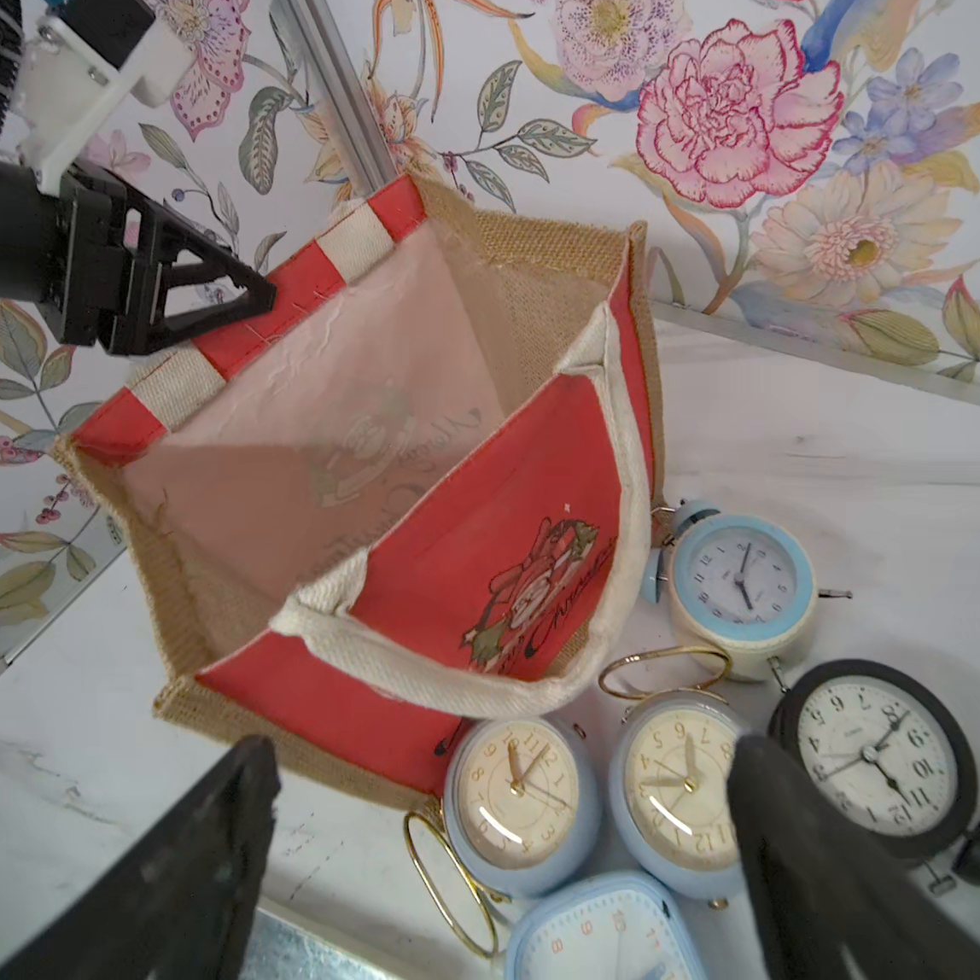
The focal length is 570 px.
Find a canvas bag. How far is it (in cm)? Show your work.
Location: (469, 487)
Endpoints: (170, 677), (648, 313)
Apparent span = sqrt((648 - 170)^2 + (677 - 313)^2) = 601 px
Actual span: about 22.7 cm
Distance from the camera = focal length * actual span / apparent span = 570 * 22.7 / 601 = 21.5 cm
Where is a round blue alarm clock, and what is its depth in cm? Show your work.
Location: (737, 572)
Endpoints: (694, 634), (781, 528)
Apparent span = sqrt((781 - 694)^2 + (634 - 528)^2) = 137 px
Actual span: about 7.9 cm
Distance from the camera = focal length * actual span / apparent span = 570 * 7.9 / 137 = 32.9 cm
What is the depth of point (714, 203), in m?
0.476
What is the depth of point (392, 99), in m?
0.634
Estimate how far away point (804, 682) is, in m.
0.296
